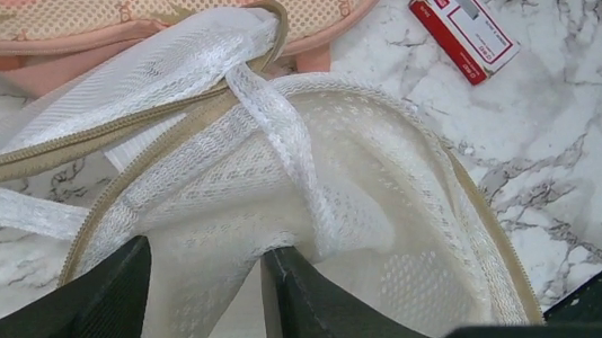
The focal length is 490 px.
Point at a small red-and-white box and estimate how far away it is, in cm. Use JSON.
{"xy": [448, 8], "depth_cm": 31.4}
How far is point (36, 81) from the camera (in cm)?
24.9
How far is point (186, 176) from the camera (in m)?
0.130
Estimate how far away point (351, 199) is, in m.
0.142
